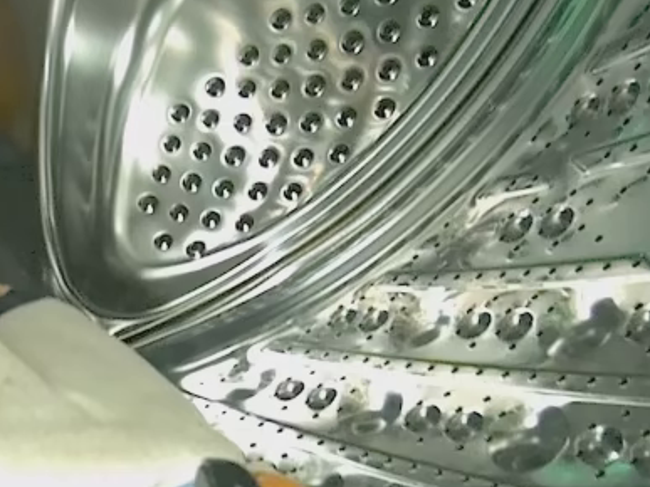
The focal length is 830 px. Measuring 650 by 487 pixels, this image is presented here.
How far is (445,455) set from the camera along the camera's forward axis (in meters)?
0.299

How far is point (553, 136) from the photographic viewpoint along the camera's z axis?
0.355m

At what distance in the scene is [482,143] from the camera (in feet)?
1.240

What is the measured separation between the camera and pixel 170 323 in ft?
1.261

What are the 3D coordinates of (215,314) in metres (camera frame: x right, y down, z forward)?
(-0.049, 0.034, 0.388)

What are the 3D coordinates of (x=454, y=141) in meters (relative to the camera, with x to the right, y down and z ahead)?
(0.051, -0.041, 0.384)

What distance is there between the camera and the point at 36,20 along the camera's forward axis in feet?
1.005

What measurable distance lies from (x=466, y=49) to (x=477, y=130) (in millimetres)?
33

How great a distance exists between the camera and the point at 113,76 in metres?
0.333

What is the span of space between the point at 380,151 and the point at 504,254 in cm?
7.7

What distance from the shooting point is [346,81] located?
376 millimetres

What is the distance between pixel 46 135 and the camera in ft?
1.072

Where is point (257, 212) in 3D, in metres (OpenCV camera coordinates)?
(-0.030, -0.014, 0.389)

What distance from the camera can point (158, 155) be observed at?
362mm
